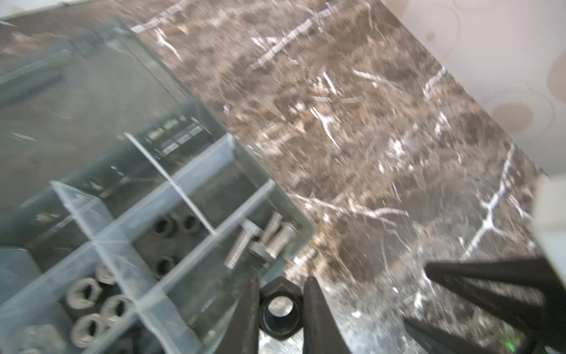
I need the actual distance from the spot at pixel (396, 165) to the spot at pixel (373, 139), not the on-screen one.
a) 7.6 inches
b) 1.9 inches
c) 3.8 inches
b) 1.9 inches
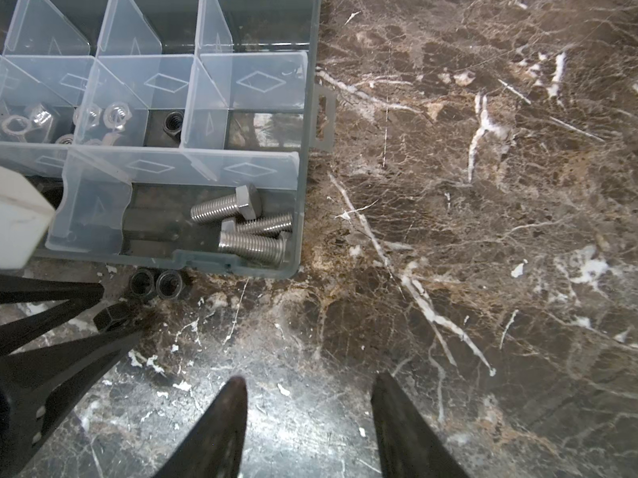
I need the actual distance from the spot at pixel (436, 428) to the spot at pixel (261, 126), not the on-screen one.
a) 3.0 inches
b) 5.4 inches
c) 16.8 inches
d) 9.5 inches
d) 9.5 inches
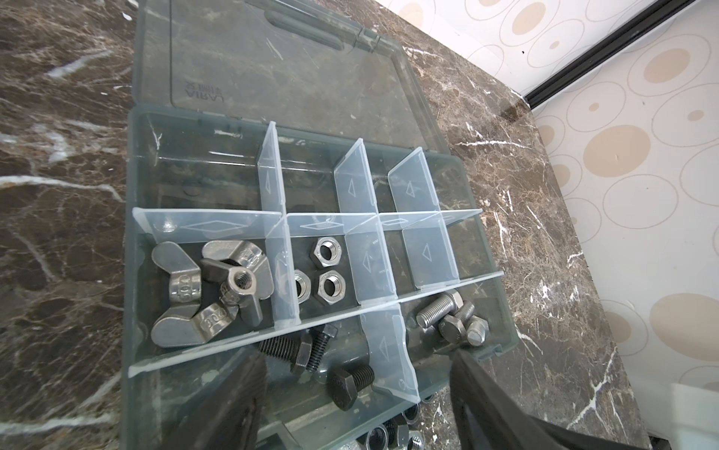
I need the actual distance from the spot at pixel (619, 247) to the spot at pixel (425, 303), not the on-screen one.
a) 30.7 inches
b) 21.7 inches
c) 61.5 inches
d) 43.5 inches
b) 21.7 inches
